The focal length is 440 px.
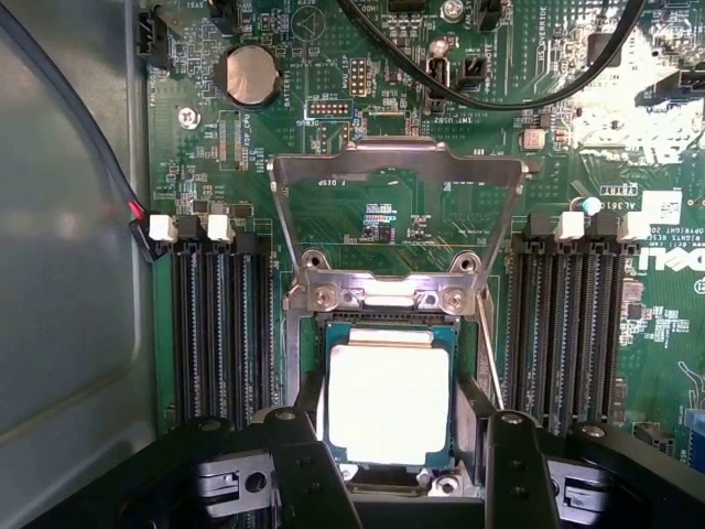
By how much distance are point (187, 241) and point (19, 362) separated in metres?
0.059

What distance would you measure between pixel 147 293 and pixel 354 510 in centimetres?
12.5

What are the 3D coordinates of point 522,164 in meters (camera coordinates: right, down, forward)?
(0.039, -0.024, 0.099)

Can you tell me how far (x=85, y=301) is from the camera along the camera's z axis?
134 mm

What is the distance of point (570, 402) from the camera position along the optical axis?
156 millimetres

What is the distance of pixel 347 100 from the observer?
0.511ft

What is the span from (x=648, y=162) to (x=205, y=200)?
160 mm

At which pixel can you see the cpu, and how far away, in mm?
[389, 399], 149 mm

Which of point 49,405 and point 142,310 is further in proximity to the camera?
point 142,310

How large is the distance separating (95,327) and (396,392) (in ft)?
0.332

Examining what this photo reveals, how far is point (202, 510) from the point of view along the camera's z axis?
0.308 feet

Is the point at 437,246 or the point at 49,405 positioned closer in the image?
the point at 49,405

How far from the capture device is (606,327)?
0.153 m

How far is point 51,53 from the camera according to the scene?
0.386 ft

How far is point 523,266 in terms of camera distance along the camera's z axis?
0.154 metres

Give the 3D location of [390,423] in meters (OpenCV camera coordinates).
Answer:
(0.013, 0.053, 0.150)

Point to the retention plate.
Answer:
(397, 166)

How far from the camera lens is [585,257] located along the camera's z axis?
15.0 centimetres

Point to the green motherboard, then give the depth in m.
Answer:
(441, 211), 0.157 m

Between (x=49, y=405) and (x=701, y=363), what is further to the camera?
(x=701, y=363)
